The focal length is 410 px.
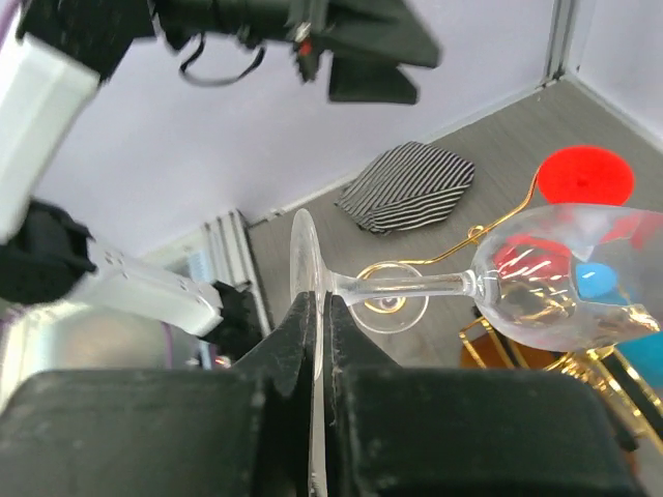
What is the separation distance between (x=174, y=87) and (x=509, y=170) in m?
0.585

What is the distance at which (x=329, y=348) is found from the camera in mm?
93

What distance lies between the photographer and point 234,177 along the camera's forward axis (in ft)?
2.677

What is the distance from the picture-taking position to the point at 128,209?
2.622 feet

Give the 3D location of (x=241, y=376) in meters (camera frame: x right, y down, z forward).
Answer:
(-0.007, 0.011, 0.036)

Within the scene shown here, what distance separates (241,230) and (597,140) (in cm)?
68.1

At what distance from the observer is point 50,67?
27.9 centimetres

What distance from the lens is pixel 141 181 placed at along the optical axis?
75.7 centimetres

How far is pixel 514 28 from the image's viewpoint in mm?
747

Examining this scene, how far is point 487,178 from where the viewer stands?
0.728 metres

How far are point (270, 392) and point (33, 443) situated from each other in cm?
2.0

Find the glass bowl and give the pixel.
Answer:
(559, 280)

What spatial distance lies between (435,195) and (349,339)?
64.5cm

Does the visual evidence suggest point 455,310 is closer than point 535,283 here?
No

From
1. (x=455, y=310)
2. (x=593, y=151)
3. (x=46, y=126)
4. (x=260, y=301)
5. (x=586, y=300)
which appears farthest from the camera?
(x=260, y=301)

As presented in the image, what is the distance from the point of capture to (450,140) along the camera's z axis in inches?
31.60

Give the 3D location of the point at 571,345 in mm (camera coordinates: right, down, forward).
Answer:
(101, 38, 166)

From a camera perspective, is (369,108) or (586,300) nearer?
(586,300)
